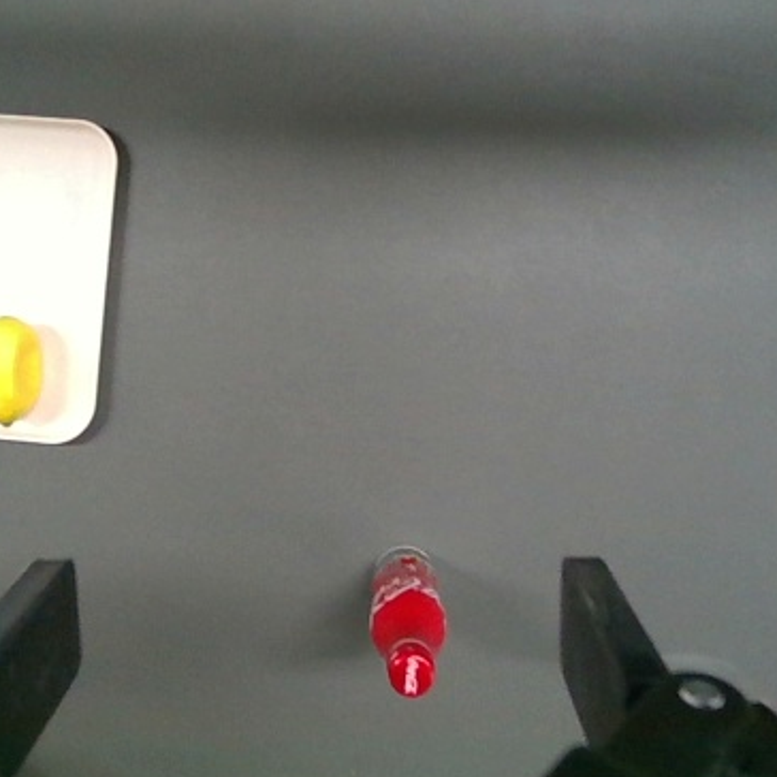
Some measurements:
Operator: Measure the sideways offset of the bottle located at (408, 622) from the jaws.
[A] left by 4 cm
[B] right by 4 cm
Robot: [B] right by 4 cm
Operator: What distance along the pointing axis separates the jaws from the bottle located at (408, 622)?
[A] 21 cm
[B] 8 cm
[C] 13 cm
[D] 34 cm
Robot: [D] 34 cm
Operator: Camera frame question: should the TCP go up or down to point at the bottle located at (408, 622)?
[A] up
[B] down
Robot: [B] down
